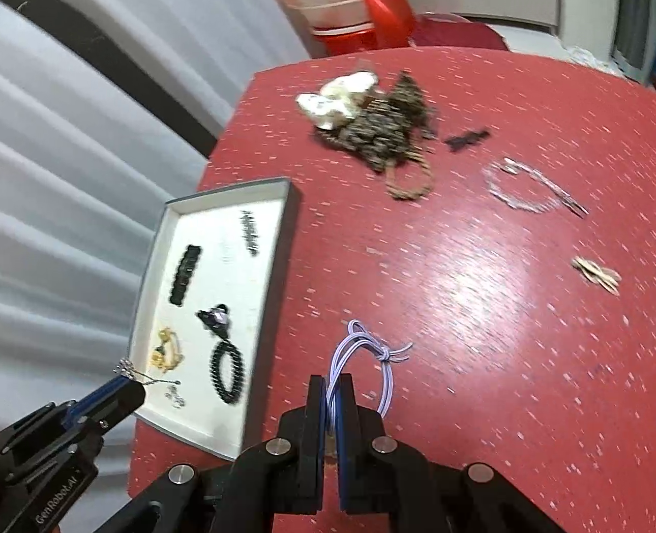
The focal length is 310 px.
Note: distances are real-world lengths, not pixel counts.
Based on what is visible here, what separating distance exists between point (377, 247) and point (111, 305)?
1.639ft

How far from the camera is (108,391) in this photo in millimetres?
149

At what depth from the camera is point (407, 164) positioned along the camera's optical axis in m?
0.32

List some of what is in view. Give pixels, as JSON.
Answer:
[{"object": "lilac cord", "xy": [361, 360]}]

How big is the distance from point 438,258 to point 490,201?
0.08m

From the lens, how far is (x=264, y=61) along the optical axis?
78.8 cm

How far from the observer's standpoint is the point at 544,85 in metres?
0.30

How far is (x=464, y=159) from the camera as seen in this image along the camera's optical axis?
0.987 ft

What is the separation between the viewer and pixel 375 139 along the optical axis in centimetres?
31.4

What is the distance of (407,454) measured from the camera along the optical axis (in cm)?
6.9

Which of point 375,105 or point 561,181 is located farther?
point 375,105

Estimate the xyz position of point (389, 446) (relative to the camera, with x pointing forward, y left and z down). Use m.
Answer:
(0.072, -0.017, 0.047)

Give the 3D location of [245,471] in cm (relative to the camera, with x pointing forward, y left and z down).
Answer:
(6.2, 2.0, 4.9)

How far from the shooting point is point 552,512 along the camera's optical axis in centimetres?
15.2

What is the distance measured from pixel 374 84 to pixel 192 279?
0.33 meters

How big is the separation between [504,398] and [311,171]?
31.7cm

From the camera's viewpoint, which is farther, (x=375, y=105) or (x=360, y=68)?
(x=360, y=68)

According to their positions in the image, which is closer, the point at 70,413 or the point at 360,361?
the point at 70,413
